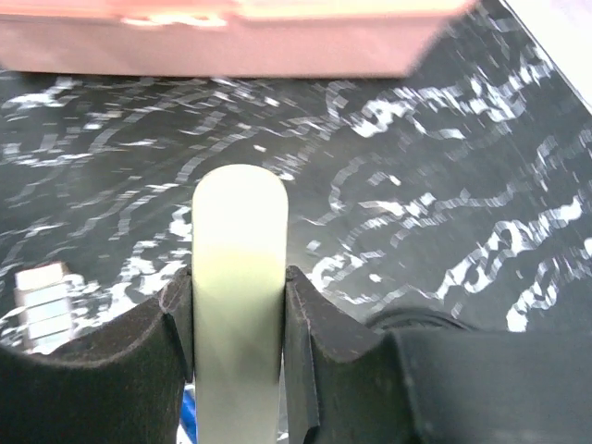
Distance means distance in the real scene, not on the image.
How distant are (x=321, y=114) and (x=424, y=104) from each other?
98mm

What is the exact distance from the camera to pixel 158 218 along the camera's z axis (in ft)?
1.16

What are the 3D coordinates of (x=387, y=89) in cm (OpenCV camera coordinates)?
(8.6, -12.7, 39.3)

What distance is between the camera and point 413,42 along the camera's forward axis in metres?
0.33

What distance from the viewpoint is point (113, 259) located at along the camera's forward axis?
343 millimetres

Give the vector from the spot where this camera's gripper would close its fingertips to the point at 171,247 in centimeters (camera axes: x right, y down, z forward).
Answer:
(-9.0, 0.3, 20.0)

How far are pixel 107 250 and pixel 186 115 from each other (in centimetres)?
14.6

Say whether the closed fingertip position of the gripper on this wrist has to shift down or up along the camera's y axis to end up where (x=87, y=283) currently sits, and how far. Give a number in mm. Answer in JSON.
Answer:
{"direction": "down", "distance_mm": 35}

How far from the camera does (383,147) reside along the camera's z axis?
14.94 inches

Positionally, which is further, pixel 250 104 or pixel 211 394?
pixel 250 104

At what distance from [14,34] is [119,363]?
14.26 inches

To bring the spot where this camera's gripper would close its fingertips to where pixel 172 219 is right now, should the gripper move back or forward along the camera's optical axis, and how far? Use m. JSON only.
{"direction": "forward", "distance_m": 0.206}

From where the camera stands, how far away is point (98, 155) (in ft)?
1.19

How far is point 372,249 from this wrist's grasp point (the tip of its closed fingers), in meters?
0.23

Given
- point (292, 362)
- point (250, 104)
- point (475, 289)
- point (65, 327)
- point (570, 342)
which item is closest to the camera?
point (570, 342)

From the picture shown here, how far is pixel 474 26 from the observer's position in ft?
1.36

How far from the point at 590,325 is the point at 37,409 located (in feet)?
1.37

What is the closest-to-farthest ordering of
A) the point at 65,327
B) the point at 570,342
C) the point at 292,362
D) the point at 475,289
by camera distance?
the point at 570,342
the point at 292,362
the point at 65,327
the point at 475,289

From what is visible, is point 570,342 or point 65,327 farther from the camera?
point 65,327

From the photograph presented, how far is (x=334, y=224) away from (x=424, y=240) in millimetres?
79

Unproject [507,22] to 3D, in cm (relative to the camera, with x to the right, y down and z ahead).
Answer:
(20.9, -19.9, 41.7)

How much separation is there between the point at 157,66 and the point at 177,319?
0.32 m

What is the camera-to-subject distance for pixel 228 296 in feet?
0.39

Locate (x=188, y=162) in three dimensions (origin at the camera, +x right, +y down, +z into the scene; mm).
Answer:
(-101, -55, 367)

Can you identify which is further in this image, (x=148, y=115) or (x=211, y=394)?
(x=148, y=115)

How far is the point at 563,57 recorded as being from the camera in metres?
0.41

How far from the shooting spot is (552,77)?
40.5 cm
